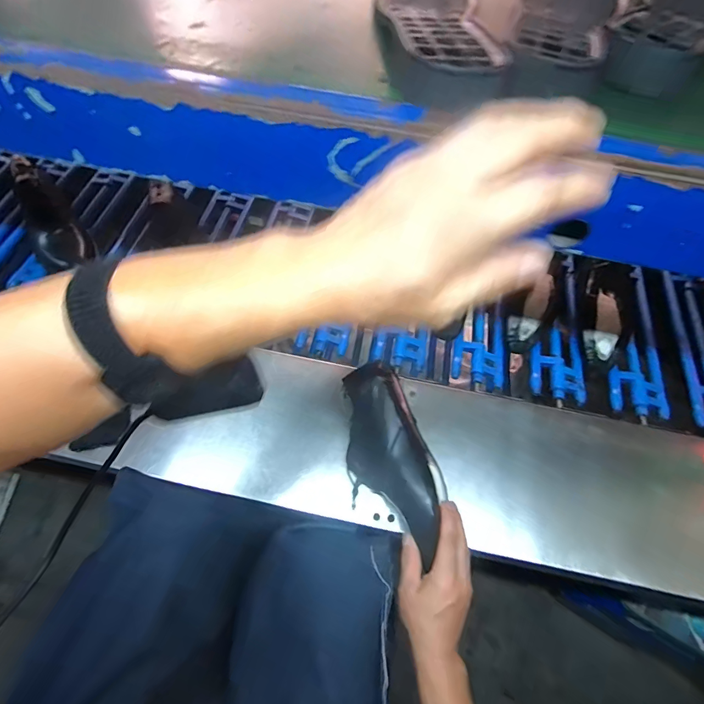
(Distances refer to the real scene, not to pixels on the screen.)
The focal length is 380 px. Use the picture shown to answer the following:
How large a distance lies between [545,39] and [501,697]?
56.29 inches

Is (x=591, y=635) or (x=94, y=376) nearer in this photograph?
(x=94, y=376)

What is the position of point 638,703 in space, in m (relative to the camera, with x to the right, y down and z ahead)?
(0.811, 0.995, 1.076)

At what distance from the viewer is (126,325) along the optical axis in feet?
0.585

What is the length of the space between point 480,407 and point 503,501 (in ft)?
0.465

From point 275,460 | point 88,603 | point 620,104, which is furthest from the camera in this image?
point 275,460

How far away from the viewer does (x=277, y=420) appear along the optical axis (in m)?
0.603

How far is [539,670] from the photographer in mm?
1093

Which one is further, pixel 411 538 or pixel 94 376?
pixel 411 538

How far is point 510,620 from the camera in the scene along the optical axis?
1111mm

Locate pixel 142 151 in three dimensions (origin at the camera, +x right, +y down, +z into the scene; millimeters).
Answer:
(-178, -171, 323)

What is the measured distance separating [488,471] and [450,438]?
73 millimetres

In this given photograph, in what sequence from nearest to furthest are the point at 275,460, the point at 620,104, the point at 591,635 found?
1. the point at 620,104
2. the point at 275,460
3. the point at 591,635

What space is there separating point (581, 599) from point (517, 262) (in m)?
1.398

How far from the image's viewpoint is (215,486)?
1.844ft

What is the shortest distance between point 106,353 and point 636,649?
1.568 meters

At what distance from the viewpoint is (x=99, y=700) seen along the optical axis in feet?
1.265

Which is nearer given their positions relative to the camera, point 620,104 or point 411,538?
point 620,104

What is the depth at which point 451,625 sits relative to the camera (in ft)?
1.358

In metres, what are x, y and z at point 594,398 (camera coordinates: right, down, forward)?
(0.450, 0.087, 0.705)

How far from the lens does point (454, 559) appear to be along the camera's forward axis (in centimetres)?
43.7

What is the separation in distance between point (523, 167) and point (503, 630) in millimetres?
1339

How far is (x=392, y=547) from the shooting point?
1.582 feet
